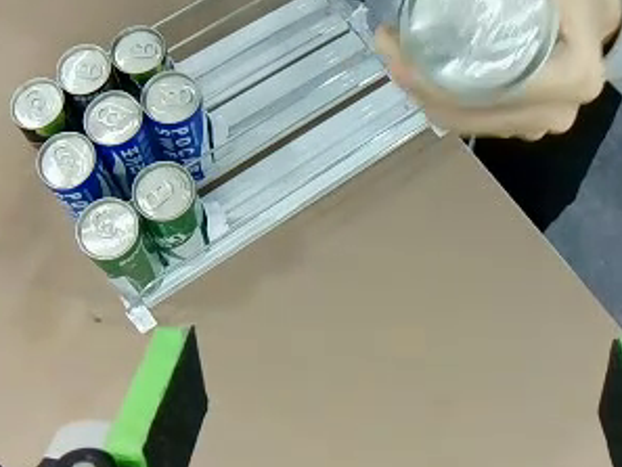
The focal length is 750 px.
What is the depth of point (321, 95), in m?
0.790
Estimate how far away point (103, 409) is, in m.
0.633
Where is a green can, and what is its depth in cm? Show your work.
Position in the image: (166, 195)
Opposite edges: (143, 222), (199, 199)
Size in pixels = √((199 − 143)² + (222 − 199)²) = 61 px
Physical size ≈ 4.9 cm
Distance = focal length × physical size ÷ size in pixels = 750 × 4.9 ÷ 61 = 60.2 cm
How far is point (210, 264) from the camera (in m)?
0.700
